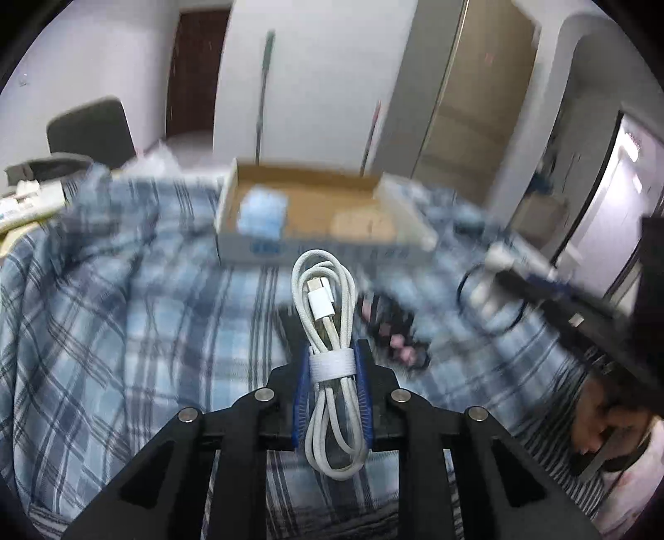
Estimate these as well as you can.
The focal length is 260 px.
- For pixel x=225, y=447 and pixel x=498, y=99, whose distance to the camera is larger?
A: pixel x=225, y=447
B: pixel x=498, y=99
- B
- what is distance of pixel x=115, y=266 to the camera
A: 25.3 centimetres
B: 36.6 centimetres
C: 17.5 centimetres
D: 12.1 centimetres
- C
- How long would a straight line from pixel x=115, y=266 to pixel x=162, y=276 be?
A: 16.3 centimetres
B: 5.1 centimetres
C: 9.1 centimetres
- B
